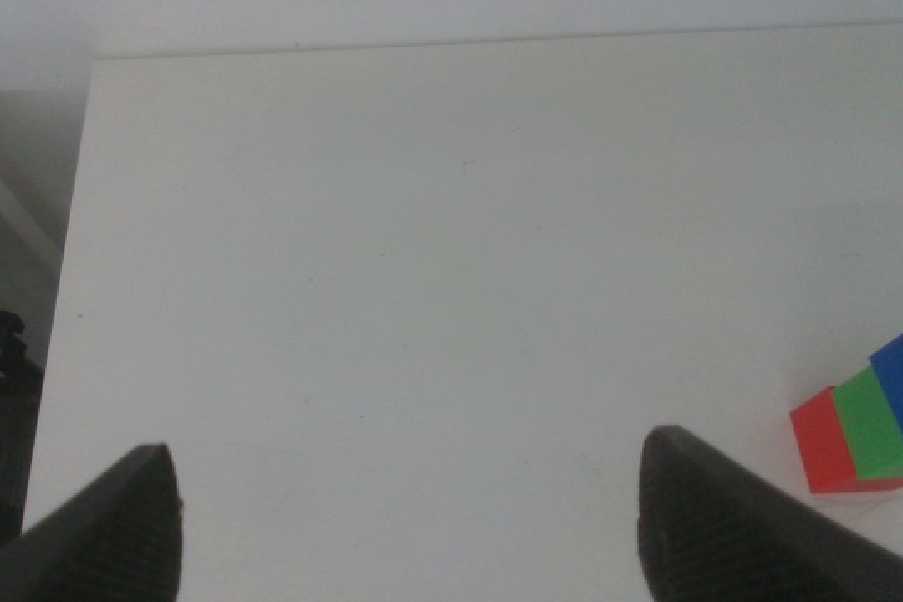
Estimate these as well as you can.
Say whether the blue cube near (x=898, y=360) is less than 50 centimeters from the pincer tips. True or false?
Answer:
True.
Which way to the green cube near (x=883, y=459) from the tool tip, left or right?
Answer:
Right.
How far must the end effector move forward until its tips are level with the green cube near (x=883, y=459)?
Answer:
About 8.3 inches.
